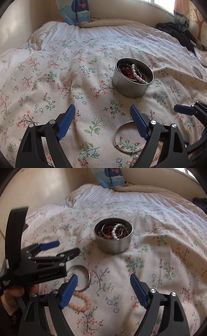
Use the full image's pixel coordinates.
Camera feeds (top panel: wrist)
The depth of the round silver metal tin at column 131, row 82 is 5.9 inches.
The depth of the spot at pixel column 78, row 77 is 7.8 inches.
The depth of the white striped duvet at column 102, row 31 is 22.0 inches.
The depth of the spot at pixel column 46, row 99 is 6.7 inches.
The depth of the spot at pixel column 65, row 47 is 12.8 inches.
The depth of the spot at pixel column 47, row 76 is 8.0 inches.
